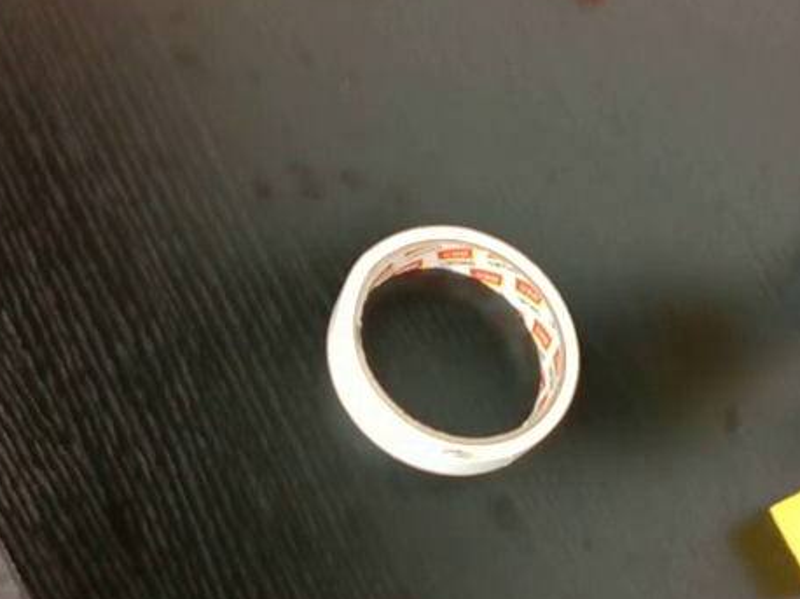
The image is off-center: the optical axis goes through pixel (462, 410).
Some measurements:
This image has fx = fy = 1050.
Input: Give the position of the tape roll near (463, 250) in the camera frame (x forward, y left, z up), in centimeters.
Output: (38.1, 0.0, 5.9)
